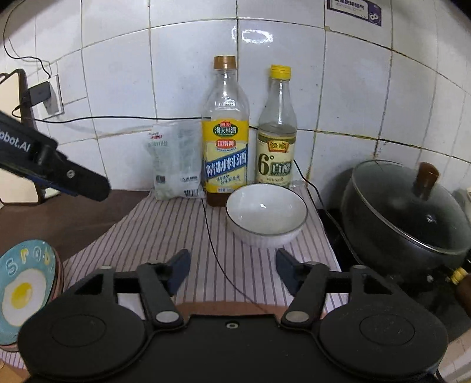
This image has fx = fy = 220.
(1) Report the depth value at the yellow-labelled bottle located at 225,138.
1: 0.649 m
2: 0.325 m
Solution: 2
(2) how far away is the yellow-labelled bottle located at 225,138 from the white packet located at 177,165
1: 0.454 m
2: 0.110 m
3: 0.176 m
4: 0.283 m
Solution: 2
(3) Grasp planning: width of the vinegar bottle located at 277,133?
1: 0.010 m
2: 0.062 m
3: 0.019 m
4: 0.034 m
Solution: 2
